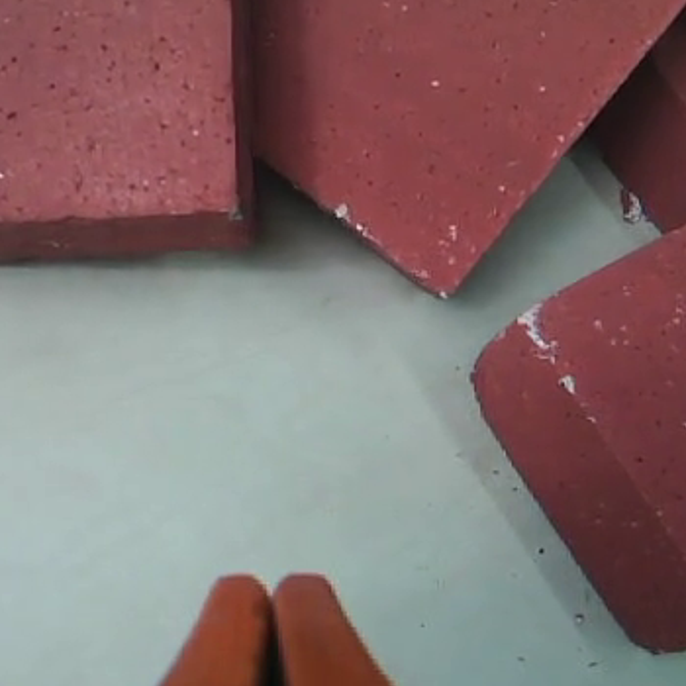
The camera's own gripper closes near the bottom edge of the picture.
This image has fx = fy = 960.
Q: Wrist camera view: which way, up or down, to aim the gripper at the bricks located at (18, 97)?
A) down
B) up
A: B
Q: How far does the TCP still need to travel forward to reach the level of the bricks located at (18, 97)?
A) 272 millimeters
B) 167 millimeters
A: B
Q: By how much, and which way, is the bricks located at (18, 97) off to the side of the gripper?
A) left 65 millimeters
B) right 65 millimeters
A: A
